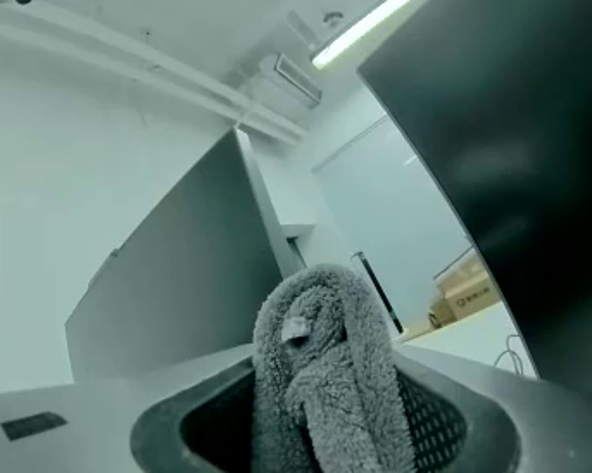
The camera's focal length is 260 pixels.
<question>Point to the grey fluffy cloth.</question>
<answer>(320,415)</answer>
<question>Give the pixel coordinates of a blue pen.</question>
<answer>I'd need a view that shows the blue pen, and this one doesn't.</answer>
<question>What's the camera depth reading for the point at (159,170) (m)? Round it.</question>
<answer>Approximately 1.7m.</answer>
